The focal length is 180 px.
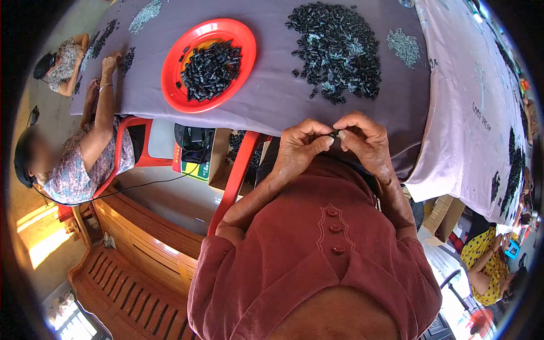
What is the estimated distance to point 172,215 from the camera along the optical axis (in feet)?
3.52

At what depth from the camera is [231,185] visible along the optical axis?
1.382 feet

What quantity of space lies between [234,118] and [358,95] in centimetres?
28.0

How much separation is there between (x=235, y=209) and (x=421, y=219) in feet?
3.06

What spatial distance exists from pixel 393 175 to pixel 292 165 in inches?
6.99

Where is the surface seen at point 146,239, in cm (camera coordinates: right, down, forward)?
(-75.3, 36.1, 73.8)

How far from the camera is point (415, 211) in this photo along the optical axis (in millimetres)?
670

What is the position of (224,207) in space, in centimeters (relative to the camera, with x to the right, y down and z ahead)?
(-13.6, 7.9, 42.0)

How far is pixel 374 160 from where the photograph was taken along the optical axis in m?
0.23

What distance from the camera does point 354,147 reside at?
238mm

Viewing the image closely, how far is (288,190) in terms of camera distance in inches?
11.49

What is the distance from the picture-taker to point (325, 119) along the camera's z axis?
0.35 metres

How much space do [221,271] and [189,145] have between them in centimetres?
79.8

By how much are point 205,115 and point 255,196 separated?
0.23 m

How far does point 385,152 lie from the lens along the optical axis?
0.746 feet

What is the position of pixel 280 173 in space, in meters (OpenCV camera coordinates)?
(0.003, -0.004, 0.268)

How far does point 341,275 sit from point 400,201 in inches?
8.88

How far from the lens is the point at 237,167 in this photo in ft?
1.36
